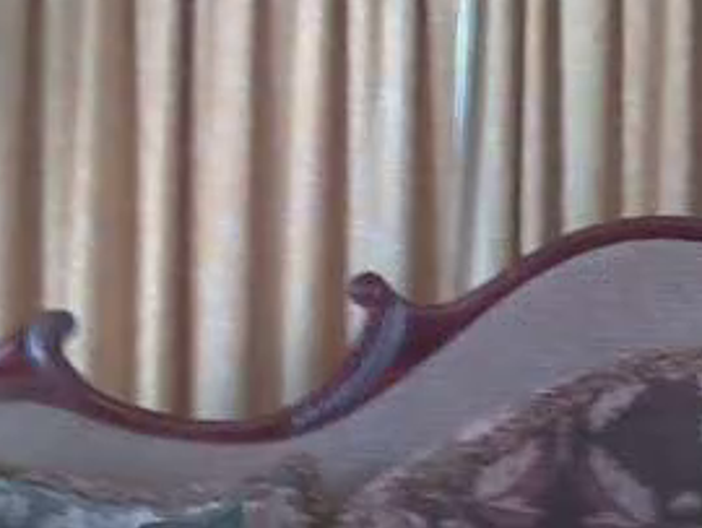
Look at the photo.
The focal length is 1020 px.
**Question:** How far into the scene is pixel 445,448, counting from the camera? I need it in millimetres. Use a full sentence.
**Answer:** Looking through the camera, pixel 445,448 is about 1521 mm away.

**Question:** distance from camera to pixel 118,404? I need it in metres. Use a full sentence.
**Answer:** The estimated depth of pixel 118,404 from the camera is 1.815 m.

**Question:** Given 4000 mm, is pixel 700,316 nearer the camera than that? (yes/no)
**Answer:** yes

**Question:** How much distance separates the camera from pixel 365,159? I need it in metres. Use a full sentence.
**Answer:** Pixel 365,159 lies at roughly 2.291 m from the camera.

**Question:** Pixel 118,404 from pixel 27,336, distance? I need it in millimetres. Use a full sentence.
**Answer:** As the crow flies, pixel 118,404 to pixel 27,336 is 203 mm.

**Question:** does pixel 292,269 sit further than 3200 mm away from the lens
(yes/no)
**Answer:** no

